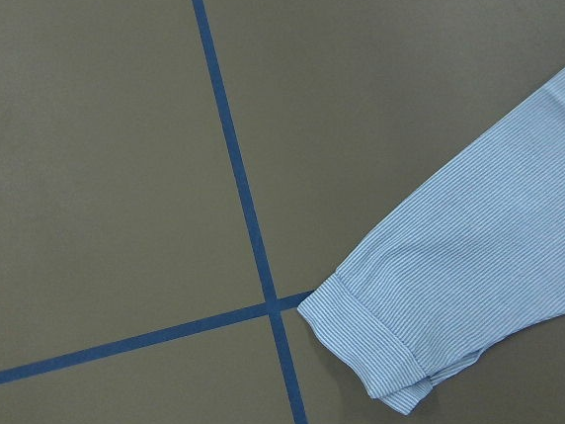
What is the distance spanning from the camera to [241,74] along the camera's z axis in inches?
16.20

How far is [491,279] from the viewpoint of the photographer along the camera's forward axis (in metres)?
0.37

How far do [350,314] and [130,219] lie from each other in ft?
0.65

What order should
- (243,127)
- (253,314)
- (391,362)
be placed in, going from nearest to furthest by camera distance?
(391,362) → (253,314) → (243,127)

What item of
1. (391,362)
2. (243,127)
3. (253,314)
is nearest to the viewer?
(391,362)

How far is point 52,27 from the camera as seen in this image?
0.43m

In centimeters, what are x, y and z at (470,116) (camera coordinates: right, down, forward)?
(16.2, -8.3, 39.8)

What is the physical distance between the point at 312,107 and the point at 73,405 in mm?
317

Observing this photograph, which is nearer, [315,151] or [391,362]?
[391,362]

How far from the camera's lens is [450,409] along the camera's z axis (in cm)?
35.7

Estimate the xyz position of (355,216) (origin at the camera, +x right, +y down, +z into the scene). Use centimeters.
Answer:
(6.1, 0.4, 38.6)

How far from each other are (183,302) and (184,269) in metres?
0.03

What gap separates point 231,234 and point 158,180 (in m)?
0.08

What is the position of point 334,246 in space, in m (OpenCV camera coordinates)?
(0.043, 0.029, 0.382)

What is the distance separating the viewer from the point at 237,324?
1.222 feet

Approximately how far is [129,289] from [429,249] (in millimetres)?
248

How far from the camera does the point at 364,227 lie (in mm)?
384

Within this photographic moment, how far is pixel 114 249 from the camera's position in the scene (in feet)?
1.27

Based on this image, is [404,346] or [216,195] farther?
[216,195]

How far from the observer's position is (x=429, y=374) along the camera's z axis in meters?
0.35

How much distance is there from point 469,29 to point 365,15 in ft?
0.30

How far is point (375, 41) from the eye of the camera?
413 millimetres

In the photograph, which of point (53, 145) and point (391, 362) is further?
point (53, 145)
